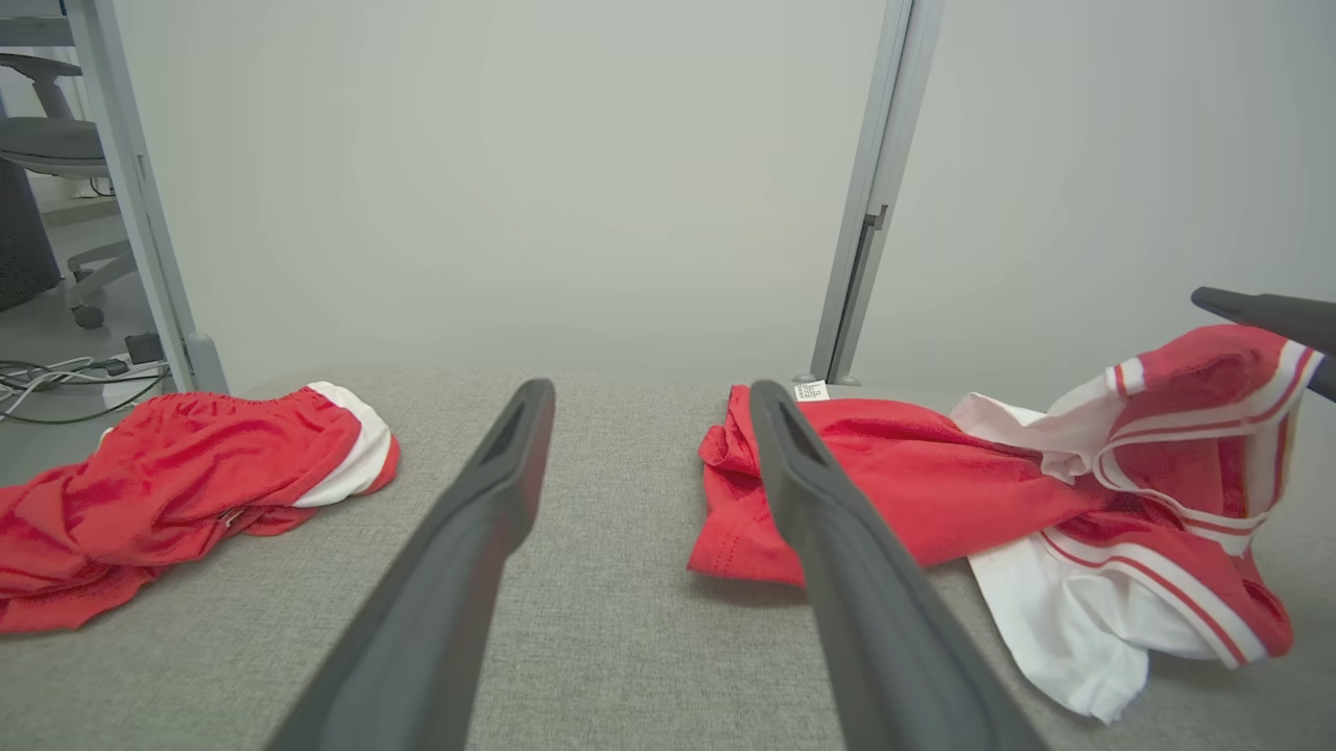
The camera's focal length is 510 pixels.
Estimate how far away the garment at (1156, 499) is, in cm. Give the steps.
True size ~ 14.2 cm
Edge pixels: (1118, 365), (1203, 659)
Size in pixels = sqrt((1203 - 1118)**2 + (659 - 365)**2) = 306 px
Distance = focal length * true size / size in pixels = 510 * 14.2 / 306 = 23.7 cm
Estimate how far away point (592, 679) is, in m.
0.21
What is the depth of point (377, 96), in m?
0.65
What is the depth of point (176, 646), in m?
0.21
